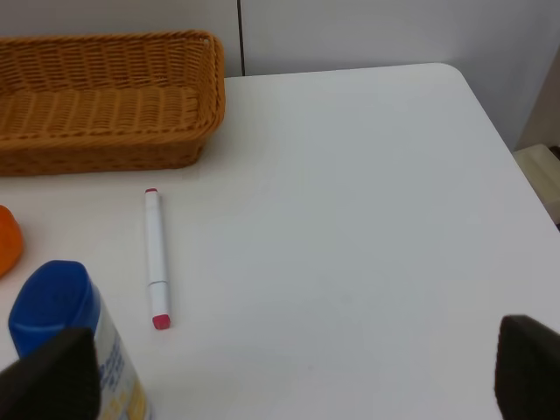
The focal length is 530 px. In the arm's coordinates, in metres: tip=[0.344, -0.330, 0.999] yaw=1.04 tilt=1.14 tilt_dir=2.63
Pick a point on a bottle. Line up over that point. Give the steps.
Bottle: at (110, 357)
Spot straight below the gripper: below the picture
Gap right in the picture ≈ -0.087 m
Gap up in the picture ≈ 0.071 m
Picture right, in the arm's axes = (cos(yaw), sin(yaw)) = (cos(1.04), sin(1.04)) = (0.506, 0.862)
Picture up, in the arm's axes = (-sin(yaw), cos(yaw)) = (-0.862, 0.506)
Move = gap right × picture right + gap up × picture up = -0.087 × (0.506, 0.862) + 0.071 × (-0.862, 0.506) = (-0.105, -0.039) m
Goal = tip + move = (0.344, -0.330) + (-0.105, -0.039) = (0.239, -0.369) m
Distance to move = √((-0.105)² + (-0.039)²) = 0.112 m
Lined up before moving (within 0.02 m)? 0.112 ≥ 0.02, so no
